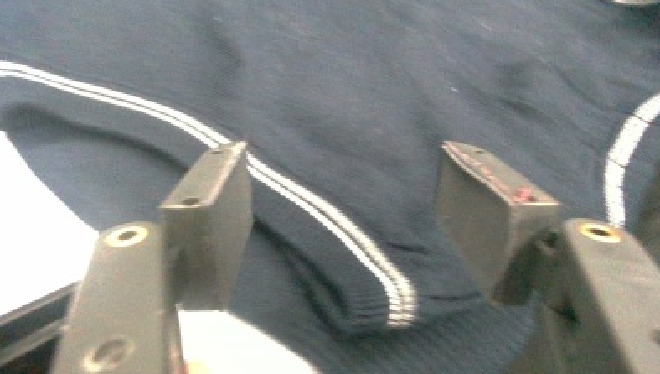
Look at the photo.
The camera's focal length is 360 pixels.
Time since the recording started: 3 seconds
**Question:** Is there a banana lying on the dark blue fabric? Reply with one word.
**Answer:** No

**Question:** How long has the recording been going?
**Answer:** The recording has been going for 3 seconds.

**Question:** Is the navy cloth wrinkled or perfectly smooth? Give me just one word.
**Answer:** Wrinkled

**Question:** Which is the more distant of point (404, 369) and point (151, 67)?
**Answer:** point (151, 67)

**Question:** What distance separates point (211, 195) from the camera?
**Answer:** 3.2 inches

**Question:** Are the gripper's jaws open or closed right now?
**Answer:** The gripper is open, with a wide gap between its jaws.

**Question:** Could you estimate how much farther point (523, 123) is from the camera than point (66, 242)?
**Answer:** 2.7 inches

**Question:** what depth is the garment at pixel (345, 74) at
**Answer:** 8.4 inches

